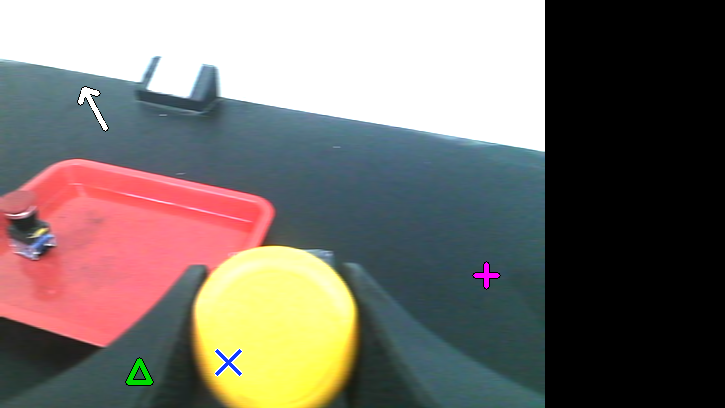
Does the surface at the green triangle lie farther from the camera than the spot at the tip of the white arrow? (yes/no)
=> No
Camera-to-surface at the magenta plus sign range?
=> Approximately 521mm
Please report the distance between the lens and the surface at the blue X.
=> Approximately 71mm
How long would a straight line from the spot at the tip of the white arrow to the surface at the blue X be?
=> Approximately 954mm
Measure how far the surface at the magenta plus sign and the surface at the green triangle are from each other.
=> Approximately 541mm
